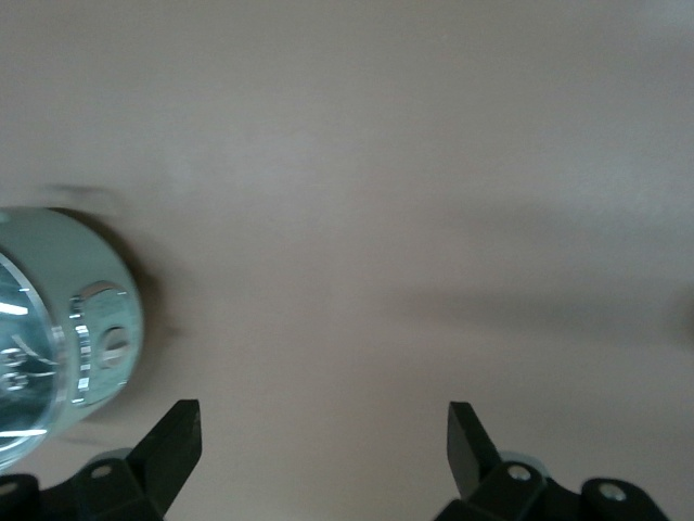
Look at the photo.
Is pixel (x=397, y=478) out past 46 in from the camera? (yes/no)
No.
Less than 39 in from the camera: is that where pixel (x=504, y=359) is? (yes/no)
Yes.
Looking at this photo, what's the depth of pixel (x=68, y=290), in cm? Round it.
38 cm.
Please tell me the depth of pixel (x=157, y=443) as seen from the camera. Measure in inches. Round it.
5 in.
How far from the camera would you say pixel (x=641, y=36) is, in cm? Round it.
40 cm.
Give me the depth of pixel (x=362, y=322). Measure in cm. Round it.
47 cm.
